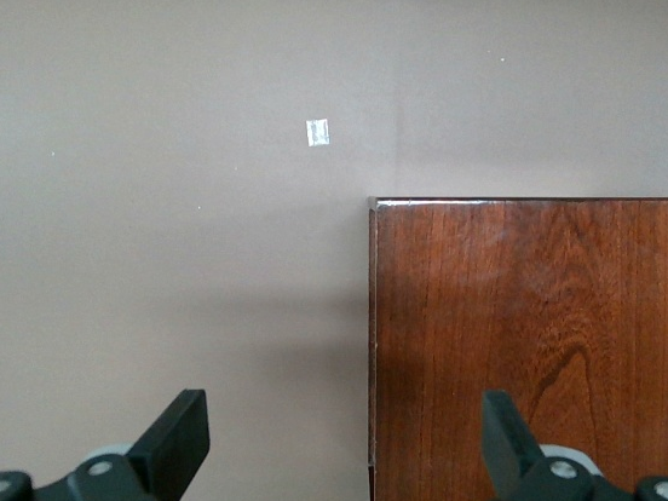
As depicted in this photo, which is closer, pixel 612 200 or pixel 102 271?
pixel 612 200

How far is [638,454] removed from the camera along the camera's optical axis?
14.25 inches

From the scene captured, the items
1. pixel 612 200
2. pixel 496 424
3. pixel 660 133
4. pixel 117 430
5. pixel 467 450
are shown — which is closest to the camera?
pixel 496 424

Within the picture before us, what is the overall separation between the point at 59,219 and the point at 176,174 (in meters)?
0.153

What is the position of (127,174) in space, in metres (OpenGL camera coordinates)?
(-0.244, 0.090, -0.561)

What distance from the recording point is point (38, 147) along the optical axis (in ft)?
1.841

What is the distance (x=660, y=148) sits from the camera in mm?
533

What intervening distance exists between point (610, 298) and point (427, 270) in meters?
0.142

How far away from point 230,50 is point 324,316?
0.329 meters

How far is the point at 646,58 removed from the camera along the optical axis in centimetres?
51.9

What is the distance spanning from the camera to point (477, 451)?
367 mm

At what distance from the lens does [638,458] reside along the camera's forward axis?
14.26 inches

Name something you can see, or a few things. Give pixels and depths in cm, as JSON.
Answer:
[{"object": "box", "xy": [539, 353], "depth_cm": 35.6}]

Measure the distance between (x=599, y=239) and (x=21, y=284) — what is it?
633mm

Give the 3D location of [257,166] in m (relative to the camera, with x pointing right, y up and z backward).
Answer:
(-0.090, 0.099, -0.554)

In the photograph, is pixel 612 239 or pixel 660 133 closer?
pixel 612 239

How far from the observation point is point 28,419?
60.6 centimetres

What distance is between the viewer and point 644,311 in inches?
13.76
